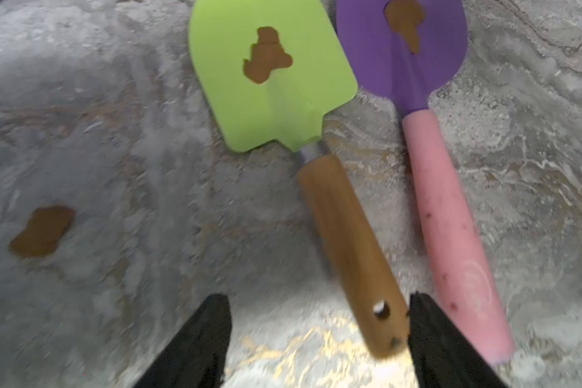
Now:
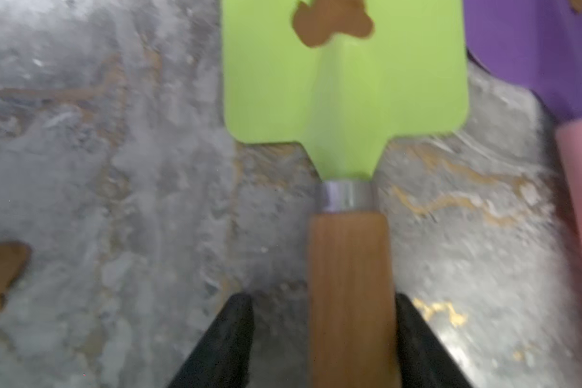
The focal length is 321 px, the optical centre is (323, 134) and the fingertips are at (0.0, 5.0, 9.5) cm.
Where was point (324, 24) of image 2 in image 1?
[263, 67]
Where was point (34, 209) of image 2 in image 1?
[76, 185]
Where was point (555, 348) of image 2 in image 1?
[408, 249]
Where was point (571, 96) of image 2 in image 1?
[408, 101]
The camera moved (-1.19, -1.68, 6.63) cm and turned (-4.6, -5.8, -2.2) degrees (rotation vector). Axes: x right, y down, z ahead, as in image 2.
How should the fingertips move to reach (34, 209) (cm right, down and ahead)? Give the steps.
Match in image 1: (76, 185)
Lens distortion: small
Corrected for the turn = (76, 185) rotated by (4.6, 5.8, 2.2) degrees = (125, 148)
Parallax in x = 125 - 34 = 91 px
Pixels from centre = 125 - 323 = -198 px
Depth = (focal length · move right - pixels from centre · move ahead) / parallax = (321 · (-1.19) - (-198) · 6.63) / 91 = (-381.99 - (-1312.74)) / 91 = 930.75 / 91 = 10.2 cm
Right of the camera = (x - centre x) · depth / focal length = (34 - 323) · 10.2 / 321 = -9.2 cm
Down from the camera = (y - centre y) · depth / focal length = (209 - 134) · 10.2 / 321 = 2.4 cm
Offset = (right, down, depth) - fingertips = (-9.2, 2.4, 10.2) - (0.0, 5.0, 9.5) = (-9.2, -2.6, 0.7) cm
Between the fingers? no
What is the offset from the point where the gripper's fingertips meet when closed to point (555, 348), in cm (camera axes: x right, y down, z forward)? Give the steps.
Match in image 1: (408, 249)
Lens distortion: small
Corrected for the turn = (408, 249) rotated by (4.6, 5.8, 2.2) degrees = (437, 228)
Parallax in y = 228 - 348 = -120 px
Pixels from centre = 228 - 134 = 94 px
Depth = (focal length · move down - pixels from centre · move ahead) / parallax = (321 · (-1.68) - 94 · 6.63) / (-120) = (-539.28 - 623.22) / (-120) = -1162.5 / (-120) = 9.7 cm
Right of the camera ≈ 7.0 cm
Down from the camera ≈ 6.1 cm
Offset = (right, down, depth) - fingertips = (7.0, 6.1, 9.7) - (0.0, 5.0, 9.5) = (7.0, 1.1, 0.2) cm
Between the fingers? no
